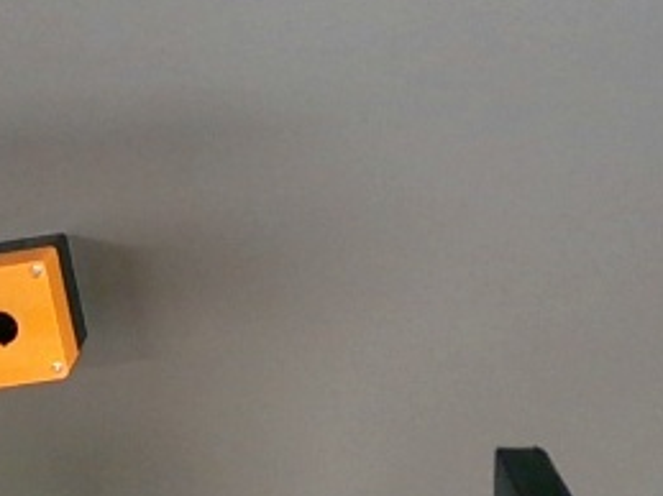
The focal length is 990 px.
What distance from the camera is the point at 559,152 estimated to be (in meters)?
0.662

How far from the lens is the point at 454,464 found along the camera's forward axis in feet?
2.383

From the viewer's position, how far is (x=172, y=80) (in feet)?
2.096

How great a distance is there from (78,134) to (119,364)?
16.4 cm

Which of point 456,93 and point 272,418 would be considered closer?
point 456,93

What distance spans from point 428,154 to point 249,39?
14.1 centimetres

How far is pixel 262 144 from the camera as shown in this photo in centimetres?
65.3

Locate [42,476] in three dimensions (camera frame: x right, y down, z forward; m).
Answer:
(-0.206, 0.161, 0.720)

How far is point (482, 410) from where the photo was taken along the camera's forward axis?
2.346 ft

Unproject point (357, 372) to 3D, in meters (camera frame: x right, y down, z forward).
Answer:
(0.017, 0.083, 0.704)

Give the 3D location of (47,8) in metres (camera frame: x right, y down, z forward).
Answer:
(-0.185, -0.155, 0.622)

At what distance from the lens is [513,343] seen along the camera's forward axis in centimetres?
70.1

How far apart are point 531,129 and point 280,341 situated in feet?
0.729

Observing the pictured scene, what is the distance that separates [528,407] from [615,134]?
0.199 metres

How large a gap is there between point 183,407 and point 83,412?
70 mm

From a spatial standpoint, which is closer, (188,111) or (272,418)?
(188,111)

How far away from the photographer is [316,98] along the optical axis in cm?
64.6

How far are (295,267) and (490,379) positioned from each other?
0.156m

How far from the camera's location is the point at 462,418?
2.350 feet

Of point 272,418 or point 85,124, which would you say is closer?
point 85,124

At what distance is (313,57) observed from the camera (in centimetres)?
63.7
